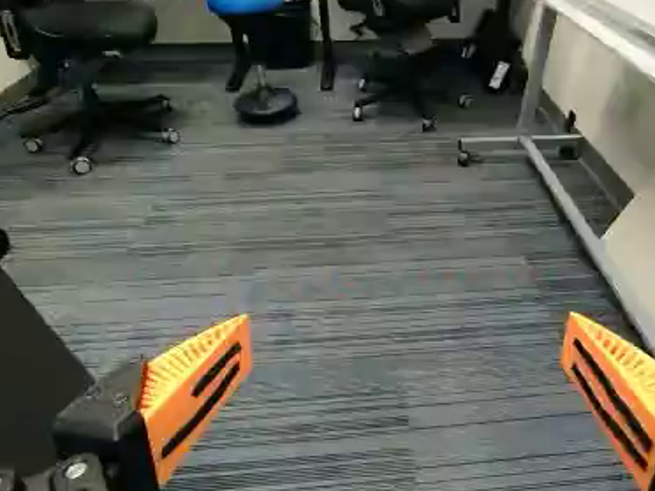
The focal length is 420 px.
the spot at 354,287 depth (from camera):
133 centimeters.
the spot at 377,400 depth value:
105 centimeters.
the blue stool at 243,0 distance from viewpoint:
180 centimeters.
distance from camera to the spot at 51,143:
218 centimeters.
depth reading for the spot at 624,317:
112 centimeters.
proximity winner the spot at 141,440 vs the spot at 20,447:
The spot at 141,440.
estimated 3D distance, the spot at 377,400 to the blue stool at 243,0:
167 centimeters.
